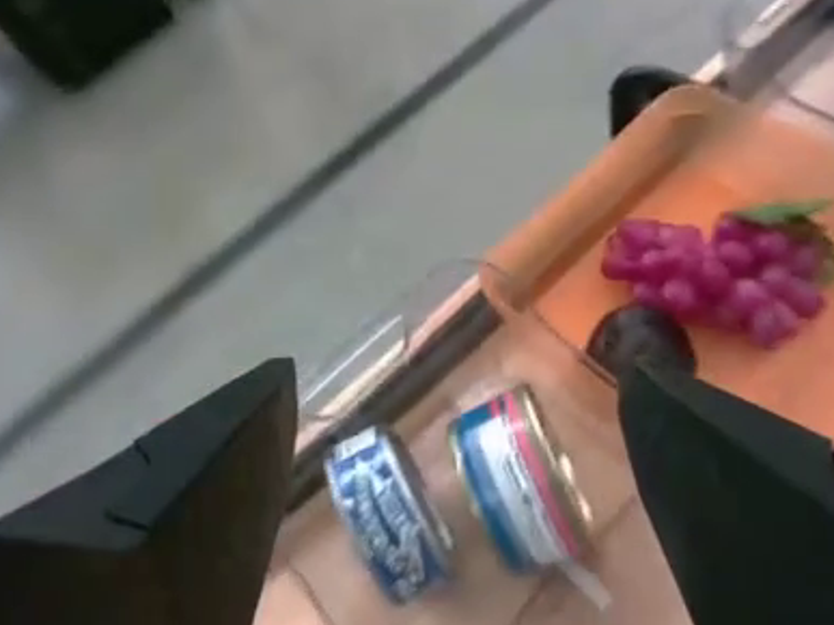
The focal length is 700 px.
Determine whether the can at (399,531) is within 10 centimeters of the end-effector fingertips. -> no
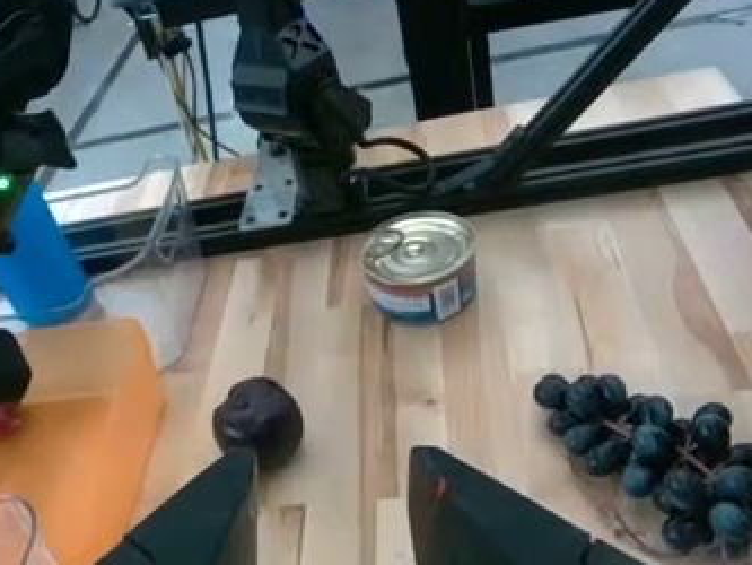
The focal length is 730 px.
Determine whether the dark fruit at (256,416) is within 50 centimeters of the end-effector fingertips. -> yes
